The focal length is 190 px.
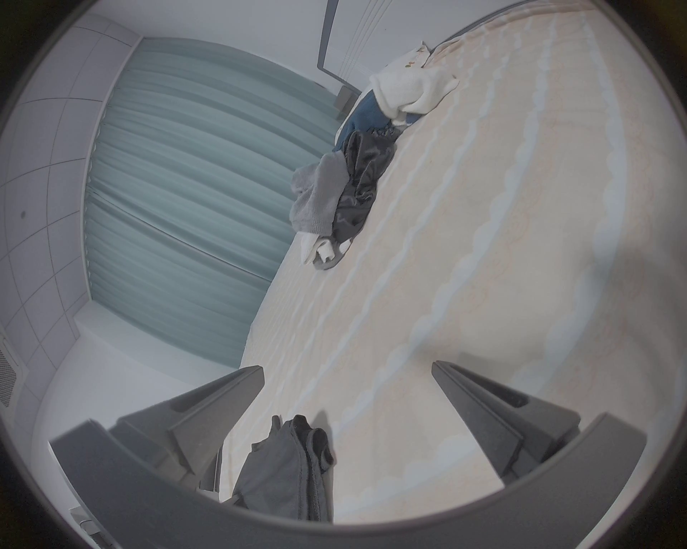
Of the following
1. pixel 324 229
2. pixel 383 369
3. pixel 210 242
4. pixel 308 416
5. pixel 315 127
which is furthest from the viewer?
pixel 210 242

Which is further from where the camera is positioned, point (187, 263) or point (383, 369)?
point (187, 263)

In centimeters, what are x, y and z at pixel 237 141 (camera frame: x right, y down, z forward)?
(-81.2, -102.3, 110.5)

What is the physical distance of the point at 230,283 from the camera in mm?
1654

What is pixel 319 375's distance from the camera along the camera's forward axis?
8.99 inches

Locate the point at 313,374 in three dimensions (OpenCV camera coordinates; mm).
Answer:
(-43, 141, 243)

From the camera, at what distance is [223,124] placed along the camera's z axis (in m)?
1.01

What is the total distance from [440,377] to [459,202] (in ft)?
0.47

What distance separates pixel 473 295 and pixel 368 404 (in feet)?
0.40

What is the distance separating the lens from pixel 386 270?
0.20 m

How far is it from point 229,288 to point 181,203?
0.92m

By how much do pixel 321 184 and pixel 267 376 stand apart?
0.48m

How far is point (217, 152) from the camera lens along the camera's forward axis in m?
1.10

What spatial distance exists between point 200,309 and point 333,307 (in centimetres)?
214.8

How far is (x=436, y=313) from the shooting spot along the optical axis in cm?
12.5

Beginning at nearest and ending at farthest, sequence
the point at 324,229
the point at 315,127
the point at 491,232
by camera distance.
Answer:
the point at 491,232
the point at 324,229
the point at 315,127

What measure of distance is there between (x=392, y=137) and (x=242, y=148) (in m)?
1.37

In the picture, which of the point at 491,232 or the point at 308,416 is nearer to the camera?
the point at 491,232

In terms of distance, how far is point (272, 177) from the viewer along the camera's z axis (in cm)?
130.5

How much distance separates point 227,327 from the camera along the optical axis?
188.5cm

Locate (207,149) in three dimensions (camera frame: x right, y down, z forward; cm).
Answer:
(-106.7, -97.9, 107.3)

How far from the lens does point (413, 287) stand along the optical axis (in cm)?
15.6

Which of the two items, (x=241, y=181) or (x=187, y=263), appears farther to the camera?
(x=187, y=263)
